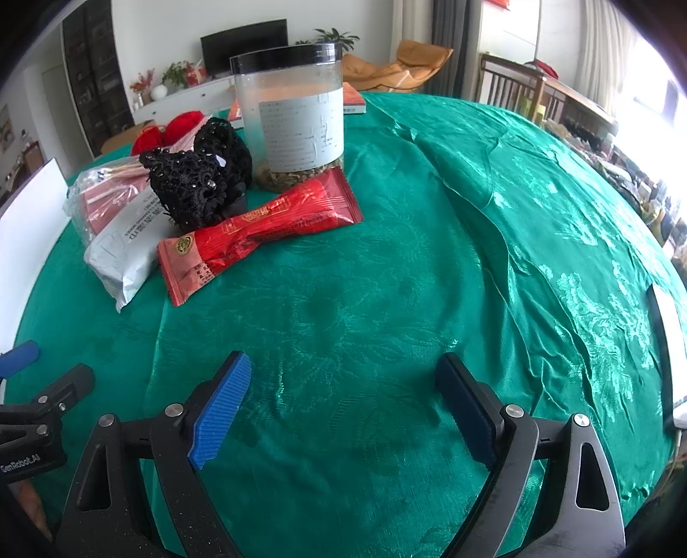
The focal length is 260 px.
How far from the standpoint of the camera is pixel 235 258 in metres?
0.144

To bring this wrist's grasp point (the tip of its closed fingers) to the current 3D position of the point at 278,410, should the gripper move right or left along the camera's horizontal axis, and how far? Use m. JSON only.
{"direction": "left", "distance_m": 0.028}

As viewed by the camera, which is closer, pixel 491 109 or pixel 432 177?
pixel 432 177

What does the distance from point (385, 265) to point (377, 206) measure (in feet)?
0.187

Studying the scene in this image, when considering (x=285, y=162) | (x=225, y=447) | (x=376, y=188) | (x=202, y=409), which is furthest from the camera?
(x=376, y=188)

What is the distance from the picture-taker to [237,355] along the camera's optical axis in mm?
106

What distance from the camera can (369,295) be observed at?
13.8cm

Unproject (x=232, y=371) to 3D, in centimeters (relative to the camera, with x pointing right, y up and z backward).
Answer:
(-4.3, -3.4, -9.5)

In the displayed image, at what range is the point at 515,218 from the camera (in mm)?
181

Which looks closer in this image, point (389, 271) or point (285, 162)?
point (389, 271)

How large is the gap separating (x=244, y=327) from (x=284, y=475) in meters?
0.074

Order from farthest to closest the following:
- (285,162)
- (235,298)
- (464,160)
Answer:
1. (464,160)
2. (285,162)
3. (235,298)

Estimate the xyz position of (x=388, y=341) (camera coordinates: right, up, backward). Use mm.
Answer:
(23, -27, -121)

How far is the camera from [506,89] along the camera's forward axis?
4.378 ft

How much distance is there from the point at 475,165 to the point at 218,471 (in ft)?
1.038

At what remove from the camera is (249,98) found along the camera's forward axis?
14.1 centimetres

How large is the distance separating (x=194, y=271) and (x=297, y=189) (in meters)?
0.079

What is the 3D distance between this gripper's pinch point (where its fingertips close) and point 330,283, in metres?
0.040

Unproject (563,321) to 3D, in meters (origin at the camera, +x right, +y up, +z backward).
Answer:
(0.139, -0.023, -0.121)

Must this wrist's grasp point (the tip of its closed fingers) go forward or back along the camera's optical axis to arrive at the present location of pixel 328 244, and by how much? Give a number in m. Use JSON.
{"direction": "forward", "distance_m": 0.032}

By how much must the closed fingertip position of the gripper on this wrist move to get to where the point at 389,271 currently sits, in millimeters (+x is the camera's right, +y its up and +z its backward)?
(26, 44, -19)

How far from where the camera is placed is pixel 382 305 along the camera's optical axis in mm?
134

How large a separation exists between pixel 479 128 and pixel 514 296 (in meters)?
0.344

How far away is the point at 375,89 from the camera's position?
54.79 inches

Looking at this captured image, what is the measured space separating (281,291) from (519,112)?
2196mm

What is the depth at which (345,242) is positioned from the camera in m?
0.162

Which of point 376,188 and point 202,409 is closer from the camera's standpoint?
point 202,409
